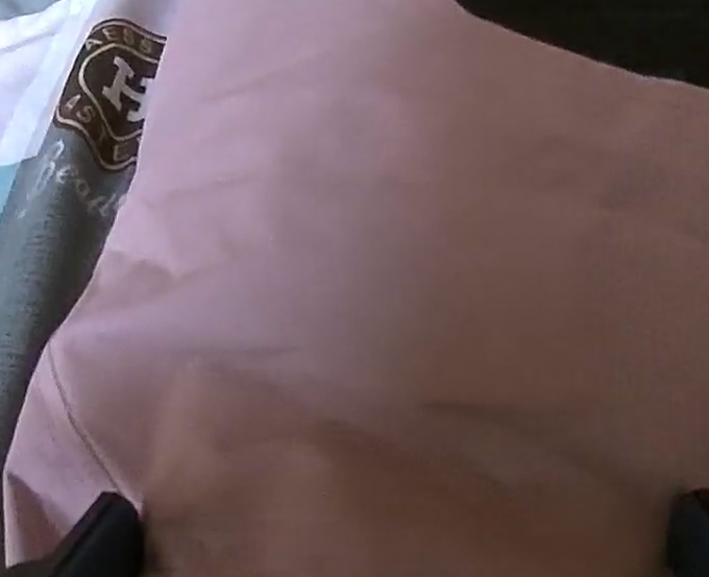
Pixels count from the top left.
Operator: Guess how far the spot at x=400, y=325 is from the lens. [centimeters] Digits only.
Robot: 10.4
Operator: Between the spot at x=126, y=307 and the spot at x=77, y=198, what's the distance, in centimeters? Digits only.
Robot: 7.1
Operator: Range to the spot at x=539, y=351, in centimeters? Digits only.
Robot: 9.9
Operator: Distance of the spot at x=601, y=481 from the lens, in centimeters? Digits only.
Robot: 9.5
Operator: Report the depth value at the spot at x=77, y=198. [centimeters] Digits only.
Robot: 17.8
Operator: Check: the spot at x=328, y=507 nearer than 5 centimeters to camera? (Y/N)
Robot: N
